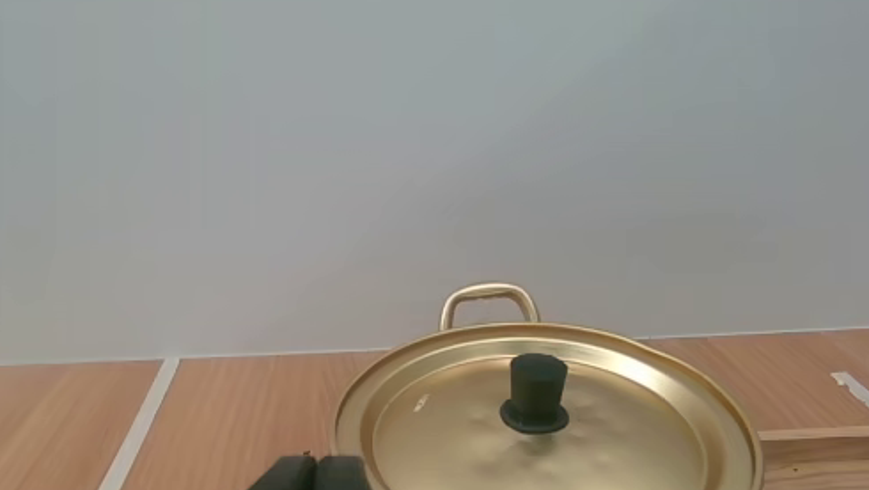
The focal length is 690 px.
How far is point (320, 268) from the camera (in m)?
0.47
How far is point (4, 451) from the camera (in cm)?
39.0
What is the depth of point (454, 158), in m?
0.43
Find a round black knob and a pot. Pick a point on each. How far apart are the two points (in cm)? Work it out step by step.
Round black knob: at (532, 412), depth ≈ 27.3 cm
Pot: at (561, 469), depth ≈ 25.0 cm
Offset across the image ≈ 1.8 cm
Depth offset = 27.3 - 25.0 = 2.3 cm
Total distance = √(offset across the image² + depth offset²) = √(1.8² + 2.3²) = 2.9 cm
